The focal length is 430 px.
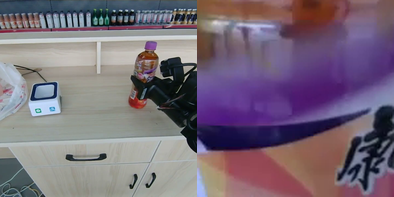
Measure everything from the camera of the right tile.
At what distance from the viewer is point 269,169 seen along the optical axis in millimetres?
67

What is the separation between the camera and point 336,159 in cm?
6.7

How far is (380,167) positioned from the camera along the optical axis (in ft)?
0.229

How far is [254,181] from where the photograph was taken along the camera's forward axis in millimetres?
68

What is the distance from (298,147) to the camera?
0.213 ft

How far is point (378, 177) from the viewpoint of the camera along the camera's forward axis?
0.071 meters
